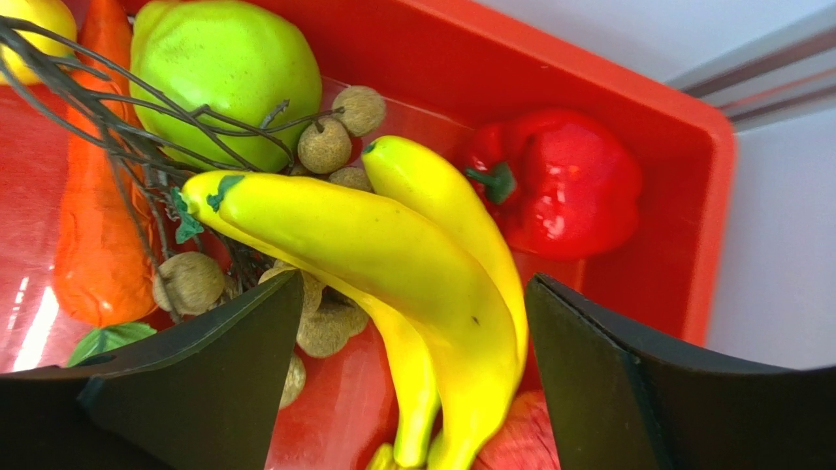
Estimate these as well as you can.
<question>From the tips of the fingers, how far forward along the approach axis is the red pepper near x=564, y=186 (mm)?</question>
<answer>~50 millimeters.</answer>
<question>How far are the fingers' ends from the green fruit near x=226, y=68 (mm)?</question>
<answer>~99 millimeters.</answer>
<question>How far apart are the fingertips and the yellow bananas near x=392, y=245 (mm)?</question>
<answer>~28 millimeters.</answer>
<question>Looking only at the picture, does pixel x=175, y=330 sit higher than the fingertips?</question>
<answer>No.</answer>
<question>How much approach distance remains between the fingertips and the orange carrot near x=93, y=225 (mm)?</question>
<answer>~24 millimeters.</answer>
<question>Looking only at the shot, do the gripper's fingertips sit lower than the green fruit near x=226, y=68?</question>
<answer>Yes.</answer>
